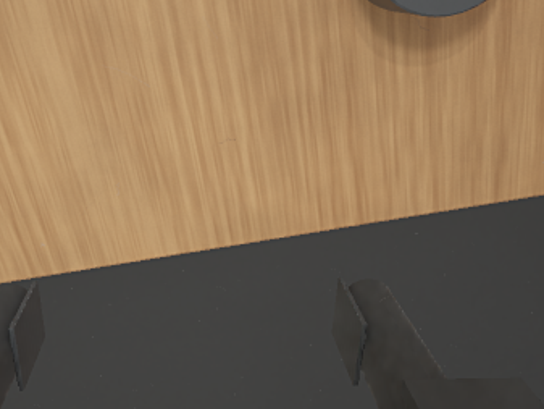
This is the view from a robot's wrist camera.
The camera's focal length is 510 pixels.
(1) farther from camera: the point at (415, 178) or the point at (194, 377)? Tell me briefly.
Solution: The point at (194, 377) is the farther one.
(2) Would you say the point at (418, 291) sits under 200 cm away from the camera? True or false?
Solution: True
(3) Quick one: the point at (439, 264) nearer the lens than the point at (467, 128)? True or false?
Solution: False
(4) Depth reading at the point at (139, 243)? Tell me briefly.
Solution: Maybe 27.9 cm.
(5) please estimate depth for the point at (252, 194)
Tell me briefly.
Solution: About 27.6 cm.
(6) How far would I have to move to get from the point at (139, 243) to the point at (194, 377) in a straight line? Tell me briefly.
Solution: Somewhere around 95.7 cm.
